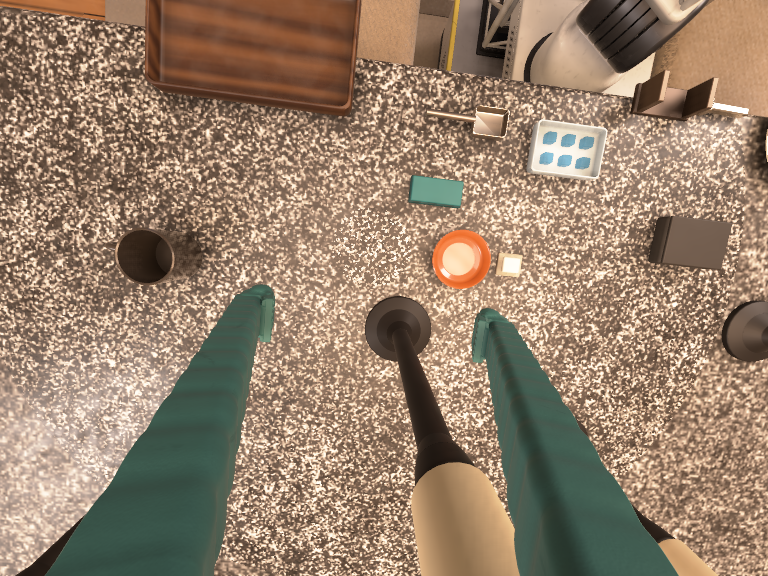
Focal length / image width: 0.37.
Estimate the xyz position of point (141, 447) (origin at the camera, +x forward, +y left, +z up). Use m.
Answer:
(0.073, 0.058, -0.038)

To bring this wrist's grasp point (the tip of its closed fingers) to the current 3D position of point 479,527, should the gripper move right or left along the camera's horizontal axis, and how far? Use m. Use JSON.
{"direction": "right", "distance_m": 0.055}

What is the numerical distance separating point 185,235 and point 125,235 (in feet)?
0.284

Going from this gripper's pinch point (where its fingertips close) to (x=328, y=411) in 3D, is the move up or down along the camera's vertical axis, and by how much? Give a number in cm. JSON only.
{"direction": "down", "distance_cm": 22.2}

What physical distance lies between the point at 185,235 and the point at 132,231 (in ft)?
0.263

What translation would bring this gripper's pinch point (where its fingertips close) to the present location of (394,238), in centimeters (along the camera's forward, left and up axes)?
(28.6, -2.9, 12.6)

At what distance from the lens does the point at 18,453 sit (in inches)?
24.19

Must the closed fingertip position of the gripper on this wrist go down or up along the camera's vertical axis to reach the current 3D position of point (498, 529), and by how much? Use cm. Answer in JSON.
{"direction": "down", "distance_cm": 8.5}

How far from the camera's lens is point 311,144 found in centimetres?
56.0

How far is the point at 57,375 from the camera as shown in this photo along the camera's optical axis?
23.50 inches

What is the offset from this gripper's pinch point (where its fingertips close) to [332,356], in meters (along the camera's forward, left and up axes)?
(0.312, 0.095, -0.106)

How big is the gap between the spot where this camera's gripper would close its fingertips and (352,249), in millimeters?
309

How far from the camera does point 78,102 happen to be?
536mm

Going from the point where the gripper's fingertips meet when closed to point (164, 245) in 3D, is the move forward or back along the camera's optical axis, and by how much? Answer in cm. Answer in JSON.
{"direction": "forward", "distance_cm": 26.6}

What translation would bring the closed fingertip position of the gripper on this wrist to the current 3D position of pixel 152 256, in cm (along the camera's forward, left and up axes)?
(25.9, 41.5, 8.9)

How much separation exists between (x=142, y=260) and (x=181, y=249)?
0.296 ft

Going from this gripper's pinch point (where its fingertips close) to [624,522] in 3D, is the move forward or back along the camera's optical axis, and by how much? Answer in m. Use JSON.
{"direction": "back", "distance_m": 0.233}

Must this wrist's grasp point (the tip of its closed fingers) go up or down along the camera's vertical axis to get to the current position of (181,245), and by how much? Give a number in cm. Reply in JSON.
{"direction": "up", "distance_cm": 10.3}

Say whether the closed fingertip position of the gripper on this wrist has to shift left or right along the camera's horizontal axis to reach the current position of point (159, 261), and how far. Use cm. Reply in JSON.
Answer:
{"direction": "left", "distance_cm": 41.0}

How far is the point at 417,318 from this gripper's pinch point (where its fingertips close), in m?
0.301
